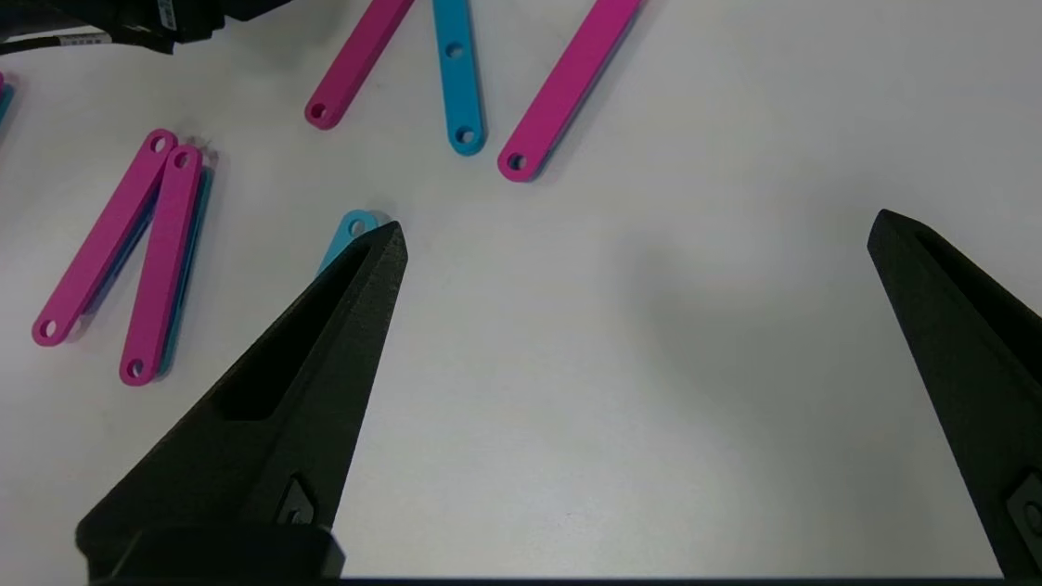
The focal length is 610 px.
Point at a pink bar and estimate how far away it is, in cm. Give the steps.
Location: (94, 258)
Opposite edges: (42, 345), (170, 132)
Span in the image = √((170 - 42)² + (345 - 132)²) = 249 px
Actual span ≈ 12.9 cm
Depth = focal length × actual span / span in the image = 610 × 12.9 / 249 = 31.6 cm
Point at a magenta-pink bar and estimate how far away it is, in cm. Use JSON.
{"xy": [569, 83], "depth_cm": 29.7}
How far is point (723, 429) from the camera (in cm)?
26.0
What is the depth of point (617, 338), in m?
0.277
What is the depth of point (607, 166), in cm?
29.8
